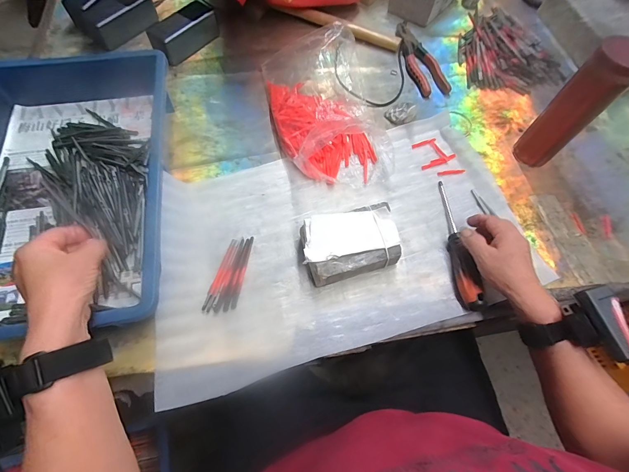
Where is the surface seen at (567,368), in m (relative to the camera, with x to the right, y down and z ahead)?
(0.254, 0.133, 0.321)

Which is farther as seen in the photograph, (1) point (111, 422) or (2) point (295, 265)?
(2) point (295, 265)

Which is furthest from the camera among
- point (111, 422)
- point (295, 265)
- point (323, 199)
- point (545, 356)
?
point (323, 199)

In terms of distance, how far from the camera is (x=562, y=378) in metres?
0.32

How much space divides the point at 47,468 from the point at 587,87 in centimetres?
66.8

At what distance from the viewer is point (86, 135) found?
50.0cm

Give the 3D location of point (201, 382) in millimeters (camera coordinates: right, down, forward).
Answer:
(-125, 163, 356)

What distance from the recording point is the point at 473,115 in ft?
1.89

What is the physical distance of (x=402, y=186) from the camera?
1.656 ft

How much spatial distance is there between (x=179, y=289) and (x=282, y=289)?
5.19 inches

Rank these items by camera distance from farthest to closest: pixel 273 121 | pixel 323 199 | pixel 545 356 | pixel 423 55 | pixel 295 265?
pixel 423 55, pixel 273 121, pixel 323 199, pixel 295 265, pixel 545 356

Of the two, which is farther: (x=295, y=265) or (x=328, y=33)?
(x=328, y=33)

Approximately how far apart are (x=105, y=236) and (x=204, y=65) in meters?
0.38

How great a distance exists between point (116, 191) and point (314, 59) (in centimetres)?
37.5

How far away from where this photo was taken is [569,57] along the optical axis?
2.237ft

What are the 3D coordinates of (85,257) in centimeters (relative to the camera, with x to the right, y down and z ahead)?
(-21.3, 2.0, 29.7)

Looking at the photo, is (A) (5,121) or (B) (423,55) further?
(B) (423,55)

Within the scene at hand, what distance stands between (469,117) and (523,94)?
150 mm

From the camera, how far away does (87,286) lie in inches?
11.33

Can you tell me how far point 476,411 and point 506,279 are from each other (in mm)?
217

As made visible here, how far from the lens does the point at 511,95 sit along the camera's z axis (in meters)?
0.61

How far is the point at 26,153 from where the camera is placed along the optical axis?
500mm

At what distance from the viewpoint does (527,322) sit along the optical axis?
0.35 meters
